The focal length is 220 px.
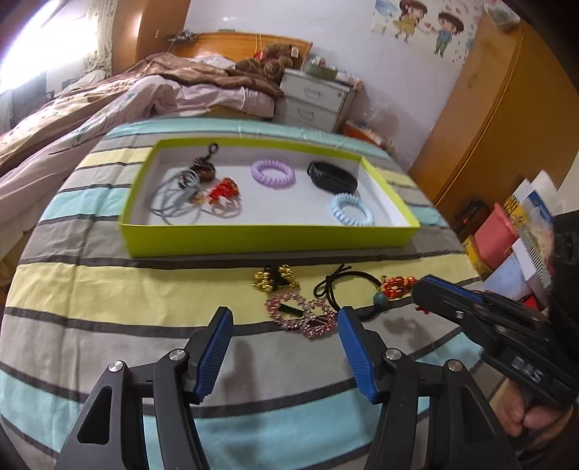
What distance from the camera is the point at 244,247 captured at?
16.4cm

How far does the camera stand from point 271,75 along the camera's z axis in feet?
3.230

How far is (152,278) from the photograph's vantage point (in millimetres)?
137

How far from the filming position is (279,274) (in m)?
0.157

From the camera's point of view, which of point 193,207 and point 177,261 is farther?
point 193,207

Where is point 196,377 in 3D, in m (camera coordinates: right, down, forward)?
(-0.032, 0.045, 0.066)

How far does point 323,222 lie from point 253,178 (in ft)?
0.307

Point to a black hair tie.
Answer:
(347, 286)

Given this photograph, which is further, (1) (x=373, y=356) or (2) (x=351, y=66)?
(2) (x=351, y=66)

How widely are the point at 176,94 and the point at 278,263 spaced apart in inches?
33.31

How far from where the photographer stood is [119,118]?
39.3 centimetres

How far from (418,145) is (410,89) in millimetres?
444

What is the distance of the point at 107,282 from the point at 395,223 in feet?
0.970

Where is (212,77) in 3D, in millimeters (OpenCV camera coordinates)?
(-371, -873, 803)

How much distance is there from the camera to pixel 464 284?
0.747 feet

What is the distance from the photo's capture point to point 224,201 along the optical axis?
203 millimetres

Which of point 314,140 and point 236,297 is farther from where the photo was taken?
point 314,140

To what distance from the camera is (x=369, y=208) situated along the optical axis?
0.247 metres

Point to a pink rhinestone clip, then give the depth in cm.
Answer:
(300,315), 15.3 cm
